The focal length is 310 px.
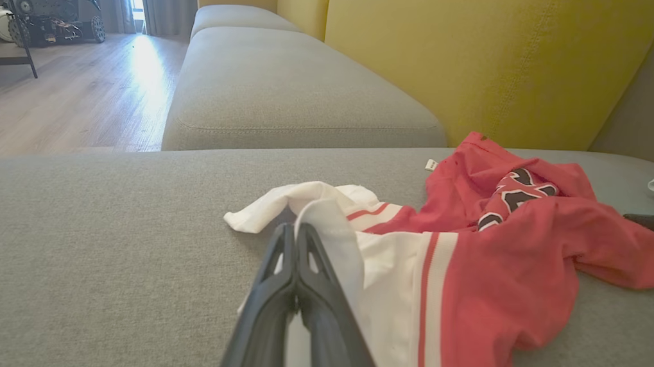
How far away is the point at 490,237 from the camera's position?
0.579ft

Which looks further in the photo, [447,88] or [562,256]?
[447,88]

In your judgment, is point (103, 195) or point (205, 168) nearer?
point (103, 195)

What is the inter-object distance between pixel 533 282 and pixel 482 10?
62.6 cm

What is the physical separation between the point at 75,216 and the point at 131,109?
139.6 centimetres

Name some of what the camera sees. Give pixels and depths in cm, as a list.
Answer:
- floor [146, 70]: 194.7 cm

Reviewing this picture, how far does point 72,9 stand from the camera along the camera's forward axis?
2345 mm

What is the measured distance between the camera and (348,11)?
1235 mm

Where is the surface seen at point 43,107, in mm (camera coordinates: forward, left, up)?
(1271, 1261, 346)

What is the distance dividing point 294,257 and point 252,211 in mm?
147

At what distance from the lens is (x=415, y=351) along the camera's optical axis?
0.453ft

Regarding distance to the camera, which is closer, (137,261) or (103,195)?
(137,261)

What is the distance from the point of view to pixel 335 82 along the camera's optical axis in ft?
2.35

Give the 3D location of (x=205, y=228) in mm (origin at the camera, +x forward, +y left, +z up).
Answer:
(232, 94, -34)

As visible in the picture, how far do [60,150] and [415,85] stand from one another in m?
1.16

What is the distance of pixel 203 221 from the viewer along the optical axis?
23.8 cm

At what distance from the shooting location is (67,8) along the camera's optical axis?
231.6 cm

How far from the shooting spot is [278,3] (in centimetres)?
236.4
